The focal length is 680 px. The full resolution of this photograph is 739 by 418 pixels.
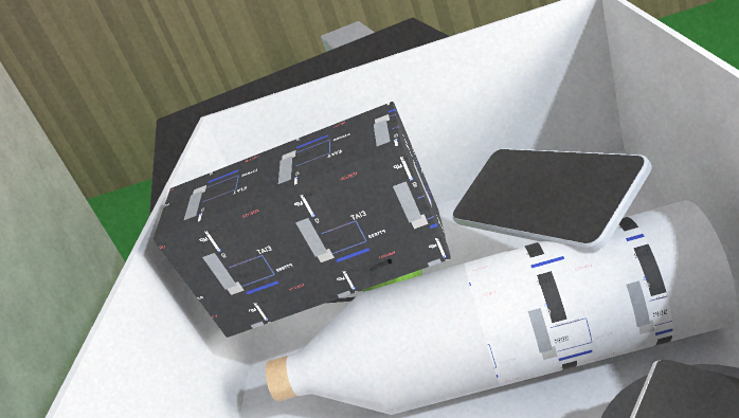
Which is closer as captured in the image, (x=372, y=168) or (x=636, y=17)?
(x=372, y=168)

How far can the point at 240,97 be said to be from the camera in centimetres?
130.8

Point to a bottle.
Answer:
(518, 315)

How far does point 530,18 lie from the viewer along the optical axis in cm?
62.7

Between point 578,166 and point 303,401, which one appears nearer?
point 578,166

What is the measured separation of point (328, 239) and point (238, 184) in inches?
2.77

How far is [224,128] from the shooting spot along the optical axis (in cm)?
67.3

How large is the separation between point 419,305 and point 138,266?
0.615ft

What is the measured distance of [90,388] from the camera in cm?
36.1

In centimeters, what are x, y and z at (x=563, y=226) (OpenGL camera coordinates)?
(13.0, -1.2, -44.9)

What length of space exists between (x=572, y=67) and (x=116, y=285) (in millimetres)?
457

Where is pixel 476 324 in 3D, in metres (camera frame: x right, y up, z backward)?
(0.068, -0.073, -0.428)

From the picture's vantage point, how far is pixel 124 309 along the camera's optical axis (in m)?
0.418

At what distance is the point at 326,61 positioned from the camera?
1.332 metres

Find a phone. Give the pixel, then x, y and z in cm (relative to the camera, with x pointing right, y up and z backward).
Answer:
(554, 195), at (13.1, 1.0, -47.7)

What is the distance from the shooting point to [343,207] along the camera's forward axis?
1.427 feet

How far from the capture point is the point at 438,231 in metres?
0.450

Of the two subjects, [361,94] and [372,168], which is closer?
[372,168]

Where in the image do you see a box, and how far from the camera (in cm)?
(304, 222), 43.9 cm

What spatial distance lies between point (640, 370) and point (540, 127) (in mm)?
302
